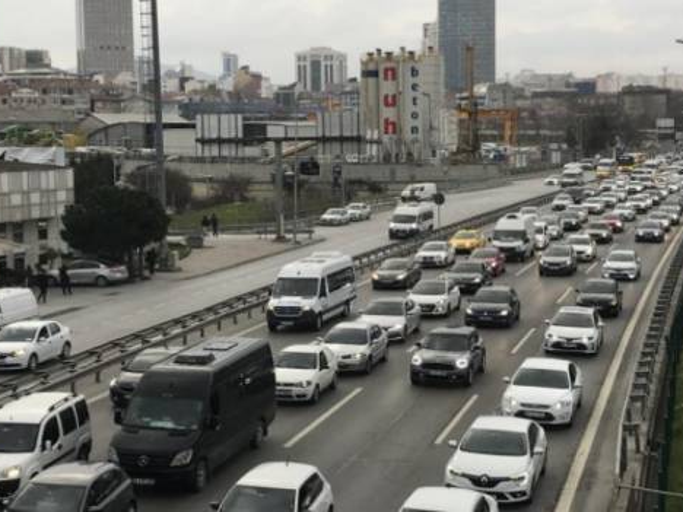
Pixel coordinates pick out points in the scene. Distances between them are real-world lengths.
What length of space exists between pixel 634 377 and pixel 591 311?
6.49 meters

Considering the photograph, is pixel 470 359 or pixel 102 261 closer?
pixel 470 359

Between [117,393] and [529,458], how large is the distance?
9465mm

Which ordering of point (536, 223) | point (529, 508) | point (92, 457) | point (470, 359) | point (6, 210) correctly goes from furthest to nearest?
point (536, 223) → point (6, 210) → point (470, 359) → point (92, 457) → point (529, 508)

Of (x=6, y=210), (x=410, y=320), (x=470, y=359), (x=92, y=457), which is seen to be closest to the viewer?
(x=92, y=457)

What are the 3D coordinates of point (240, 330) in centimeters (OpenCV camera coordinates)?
(-302, 222, 3619)

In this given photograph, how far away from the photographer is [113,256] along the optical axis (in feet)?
170

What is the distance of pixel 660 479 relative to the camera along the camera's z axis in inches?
630

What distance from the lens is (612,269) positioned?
45.8m

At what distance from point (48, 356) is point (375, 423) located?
11095mm

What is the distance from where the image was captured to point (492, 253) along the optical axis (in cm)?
4916

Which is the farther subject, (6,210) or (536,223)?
(536,223)

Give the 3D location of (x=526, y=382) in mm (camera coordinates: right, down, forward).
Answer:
(3552, 2443, 23326)

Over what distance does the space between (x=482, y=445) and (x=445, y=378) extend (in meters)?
8.28

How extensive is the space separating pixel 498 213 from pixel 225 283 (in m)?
30.1

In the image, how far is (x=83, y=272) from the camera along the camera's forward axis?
50512 millimetres

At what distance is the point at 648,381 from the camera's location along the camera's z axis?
23.6 m

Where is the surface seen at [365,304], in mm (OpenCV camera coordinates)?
(824, 1646, 41494)

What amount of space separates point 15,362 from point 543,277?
2394 centimetres

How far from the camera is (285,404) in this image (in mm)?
25481

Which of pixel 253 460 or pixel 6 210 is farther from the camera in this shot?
pixel 6 210

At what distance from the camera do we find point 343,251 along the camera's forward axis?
60.6m

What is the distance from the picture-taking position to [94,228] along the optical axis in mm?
50382
